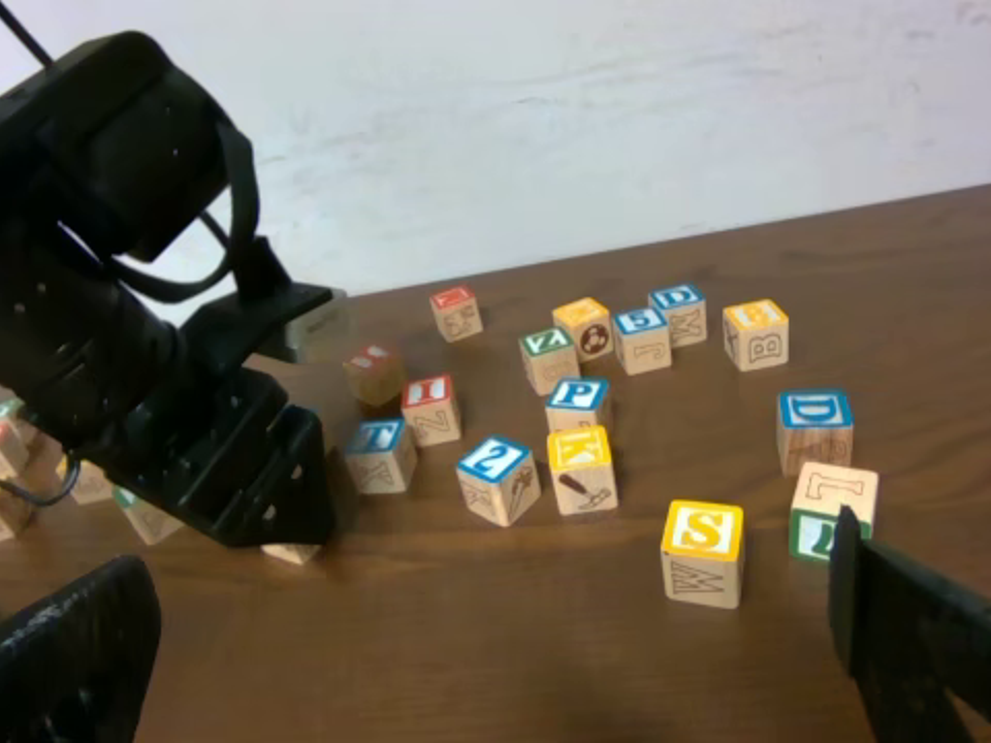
Prompt: How far into the scene is the block at 705,525, counting from the camera? Reply in plain English.
Response: About 273 mm from the camera.

Prompt: In the real world, how wide is the block at 705,525? Reply in plain English.
Response: Something like 31 mm.

Prompt: The red-faced cube at 430,409 width? Reply in plain English.
Response: 30 mm or so.

Prompt: Tell me the distance between the camera and the red-faced cube at 430,409. Reply in plain English.
Response: Depth: 401 mm.

